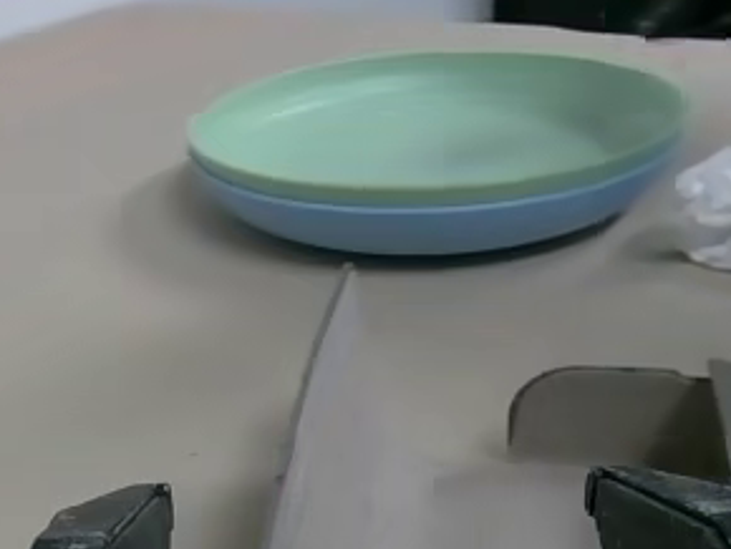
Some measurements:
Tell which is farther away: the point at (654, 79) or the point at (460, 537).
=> the point at (654, 79)
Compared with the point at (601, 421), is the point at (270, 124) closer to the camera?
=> no
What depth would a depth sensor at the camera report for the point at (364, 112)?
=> 19.0 in
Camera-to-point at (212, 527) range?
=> 8.3 in
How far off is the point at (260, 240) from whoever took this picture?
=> 14.4 in
